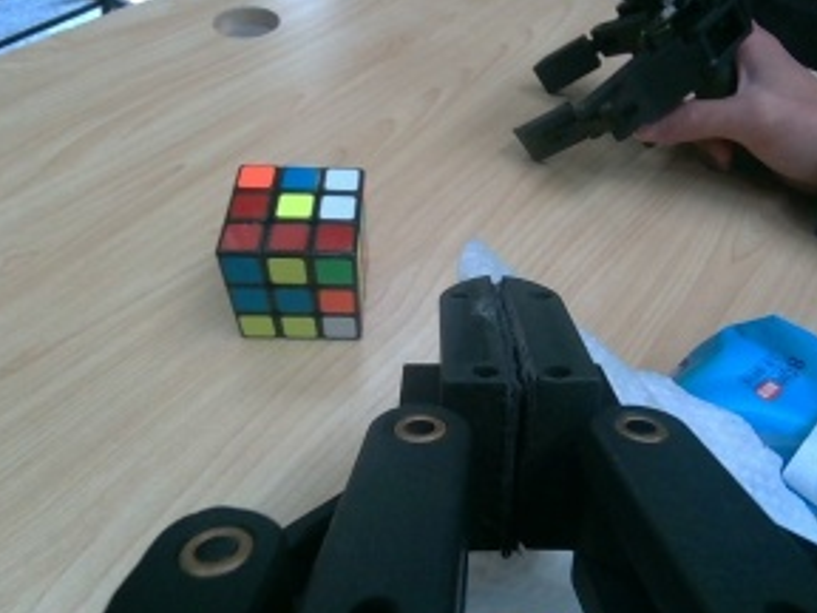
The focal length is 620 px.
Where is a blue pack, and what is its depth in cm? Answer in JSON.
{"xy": [770, 373], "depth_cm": 21.1}
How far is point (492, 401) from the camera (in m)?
0.080
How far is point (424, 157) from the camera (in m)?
0.377
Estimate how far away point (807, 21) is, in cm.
111.2
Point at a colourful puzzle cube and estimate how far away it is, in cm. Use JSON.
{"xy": [287, 251], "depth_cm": 24.5}
